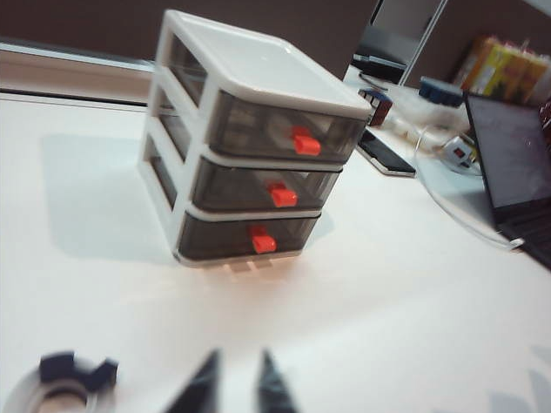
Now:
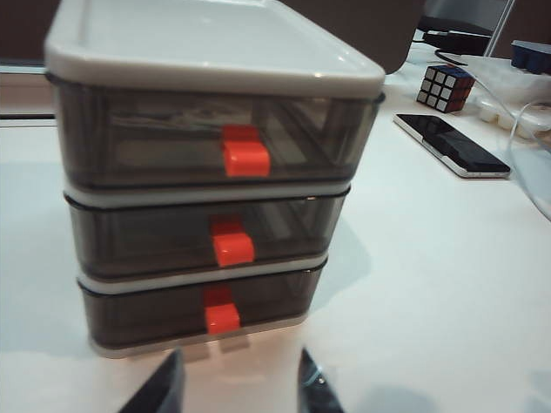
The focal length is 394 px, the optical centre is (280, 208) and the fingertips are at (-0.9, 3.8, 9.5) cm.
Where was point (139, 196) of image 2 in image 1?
[242, 161]
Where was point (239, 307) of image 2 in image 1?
[274, 238]
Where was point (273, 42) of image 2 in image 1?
[308, 78]
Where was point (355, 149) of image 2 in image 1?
[351, 145]
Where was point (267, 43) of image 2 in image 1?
[305, 78]
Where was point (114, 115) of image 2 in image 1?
[233, 113]
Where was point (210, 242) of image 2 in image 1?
[265, 194]
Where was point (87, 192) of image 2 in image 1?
[218, 156]
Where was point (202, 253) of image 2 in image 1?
[257, 201]
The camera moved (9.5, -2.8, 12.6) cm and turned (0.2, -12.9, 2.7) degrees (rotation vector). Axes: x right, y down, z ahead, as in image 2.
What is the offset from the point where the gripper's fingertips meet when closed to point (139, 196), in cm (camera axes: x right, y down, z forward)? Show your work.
Same point in image 1: (242, 161)
Lens distortion: small
Without the rotation = (242, 161) rotated by (-0.2, 12.9, -2.7) degrees = (329, 162)
Parallax in x = 329 - 139 = 190 px
Pixels from centre = 329 - 280 = 49 px
Depth = (focal length * move right - pixels from centre * move ahead) / parallax = (394 * 9.5 - 49 * 12.6) / 190 = (3743 - 617.4) / 190 = 3125.6 / 190 = 16.5 cm
Right of the camera = (x - centre x) * depth / focal length = (139 - 280) * 16.5 / 394 = -5.9 cm
Down from the camera = (y - centre y) * depth / focal length = (196 - 208) * 16.5 / 394 = -0.5 cm
From the fingertips = (right, down, depth) - fingertips = (-5.9, -0.5, 16.5) - (-0.9, 3.8, 9.5) = (-5.0, -4.3, 7.0) cm
Between the fingers? no
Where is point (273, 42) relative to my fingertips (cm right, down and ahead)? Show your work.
Same point in image 1: (308, 78)
Lens distortion: small
Without the rotation = (308, 78) rotated by (-0.2, 12.9, -2.7) degrees = (394, 71)
Parallax in x = 394 - 273 = 121 px
Pixels from centre = 394 - 280 = 114 px
Depth = (focal length * move right - pixels from centre * move ahead) / parallax = (394 * 9.5 - 114 * 12.6) / 121 = (3743 - 1436.4) / 121 = 2306.6 / 121 = 19.1 cm
Right of the camera = (x - centre x) * depth / focal length = (273 - 280) * 19.1 / 394 = -0.3 cm
Down from the camera = (y - centre y) * depth / focal length = (42 - 208) * 19.1 / 394 = -8.0 cm
From the fingertips = (right, down, depth) - fingertips = (-0.3, -8.0, 19.1) - (-0.9, 3.8, 9.5) = (0.6, -11.8, 9.6) cm
Between the fingers? no
